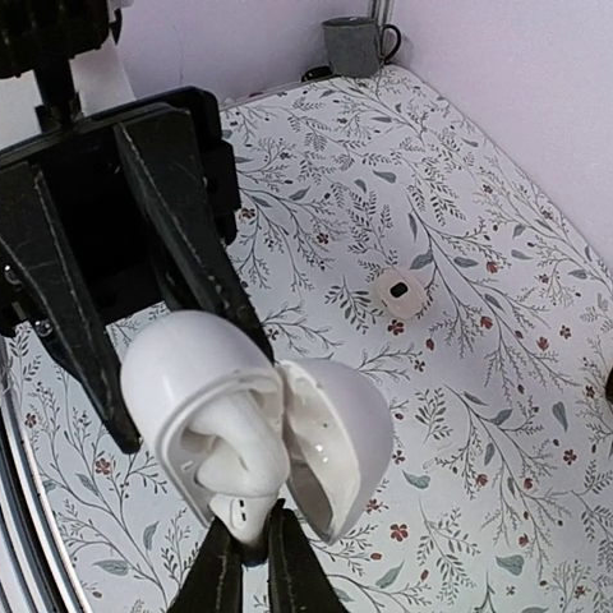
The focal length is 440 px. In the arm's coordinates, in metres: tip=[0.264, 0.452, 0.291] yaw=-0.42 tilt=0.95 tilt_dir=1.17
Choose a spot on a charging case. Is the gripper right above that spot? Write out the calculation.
Charging case: at (239, 427)
Going straight down, the gripper lands at: (253, 526)
Offset right in the picture ≈ 0.000 m
Offset up in the picture ≈ 0.015 m
Picture right, in the arm's axes = (cos(yaw), sin(yaw)) = (cos(-0.42), sin(-0.42)) = (0.913, -0.408)
Picture up, in the arm's axes = (-sin(yaw), cos(yaw)) = (0.408, 0.913)
Move = offset right × picture right + offset up × picture up = 0.000 × (0.913, -0.408) + 0.015 × (0.408, 0.913) = (0.006, 0.014) m
New position = tip + move = (0.264, 0.452) + (0.006, 0.014) = (0.270, 0.466) m
Length of the move = √(0.006² + 0.014²) = 0.015 m
Lined up (within 0.02 m)? 0.015 < 0.02, so yes
